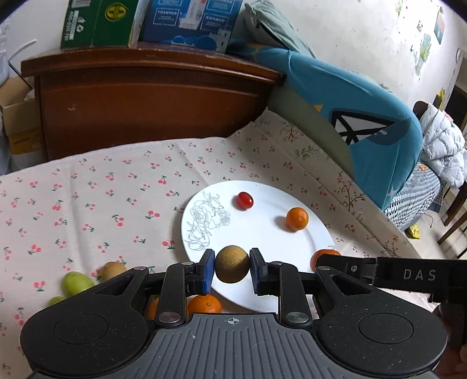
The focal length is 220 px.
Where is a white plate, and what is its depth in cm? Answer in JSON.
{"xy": [213, 223], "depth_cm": 26.2}
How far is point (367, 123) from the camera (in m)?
0.270
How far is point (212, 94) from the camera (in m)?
0.372
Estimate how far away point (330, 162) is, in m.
0.332
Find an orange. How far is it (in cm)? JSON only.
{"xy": [297, 216], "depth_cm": 28.1}
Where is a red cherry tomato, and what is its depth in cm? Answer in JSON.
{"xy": [244, 199], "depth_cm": 29.3}
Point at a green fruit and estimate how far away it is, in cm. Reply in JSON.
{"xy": [75, 282], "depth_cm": 13.8}
